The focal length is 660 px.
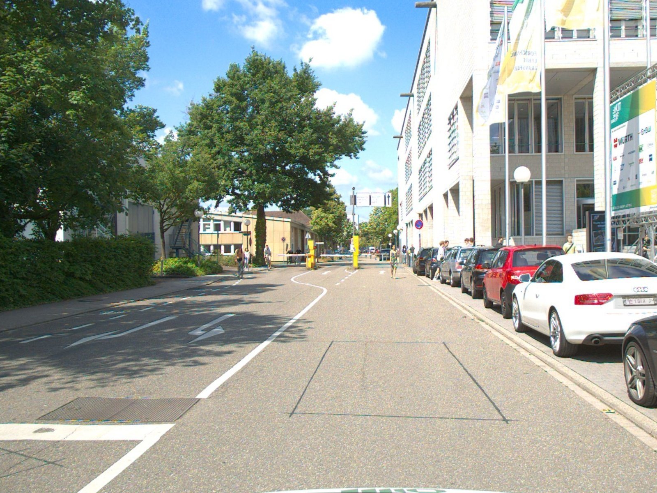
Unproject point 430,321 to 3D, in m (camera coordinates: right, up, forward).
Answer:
(2.23, -1.55, 14.32)

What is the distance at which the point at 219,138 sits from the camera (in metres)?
57.3

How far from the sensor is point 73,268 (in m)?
22.9

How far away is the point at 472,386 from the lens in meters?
7.54

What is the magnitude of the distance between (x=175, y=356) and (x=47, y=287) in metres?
12.3

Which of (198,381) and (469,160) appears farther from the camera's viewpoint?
(469,160)

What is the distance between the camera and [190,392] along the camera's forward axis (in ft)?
24.2

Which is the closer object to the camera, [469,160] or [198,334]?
[198,334]

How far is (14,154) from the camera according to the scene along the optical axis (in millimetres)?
19614

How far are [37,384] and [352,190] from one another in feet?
142

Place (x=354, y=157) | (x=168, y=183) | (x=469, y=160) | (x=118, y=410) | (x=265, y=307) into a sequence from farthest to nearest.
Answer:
(x=354, y=157) → (x=168, y=183) → (x=469, y=160) → (x=265, y=307) → (x=118, y=410)

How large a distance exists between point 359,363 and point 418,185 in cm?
5951

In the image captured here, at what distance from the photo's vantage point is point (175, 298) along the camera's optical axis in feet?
77.6

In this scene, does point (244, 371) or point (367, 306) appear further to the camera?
point (367, 306)

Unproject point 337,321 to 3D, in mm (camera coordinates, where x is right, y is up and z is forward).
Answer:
(203, -1550, 14361)

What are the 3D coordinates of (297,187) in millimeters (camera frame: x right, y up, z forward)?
(-3028, 5430, 64101)

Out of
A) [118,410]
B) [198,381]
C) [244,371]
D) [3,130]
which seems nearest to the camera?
[118,410]

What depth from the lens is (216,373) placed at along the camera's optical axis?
8602 millimetres

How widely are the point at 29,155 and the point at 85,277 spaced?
18.5ft

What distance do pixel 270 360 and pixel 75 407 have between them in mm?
3155

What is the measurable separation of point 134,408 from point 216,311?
1109 cm

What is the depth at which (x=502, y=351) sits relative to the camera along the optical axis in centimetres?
1021

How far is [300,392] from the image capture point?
739 centimetres
